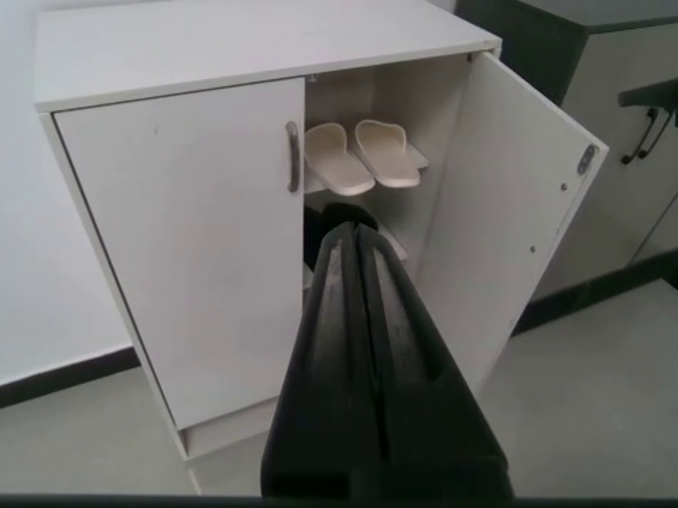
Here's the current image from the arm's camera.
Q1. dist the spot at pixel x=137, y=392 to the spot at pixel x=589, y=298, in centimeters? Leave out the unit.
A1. 136.9

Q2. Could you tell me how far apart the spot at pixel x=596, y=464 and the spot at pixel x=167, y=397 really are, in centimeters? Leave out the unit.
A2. 104.4

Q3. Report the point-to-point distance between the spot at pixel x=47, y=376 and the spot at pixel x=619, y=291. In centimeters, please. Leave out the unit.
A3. 171.9

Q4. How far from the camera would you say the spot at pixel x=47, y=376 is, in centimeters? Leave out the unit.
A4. 106.7

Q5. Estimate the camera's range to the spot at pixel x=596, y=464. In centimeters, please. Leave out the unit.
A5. 115.5

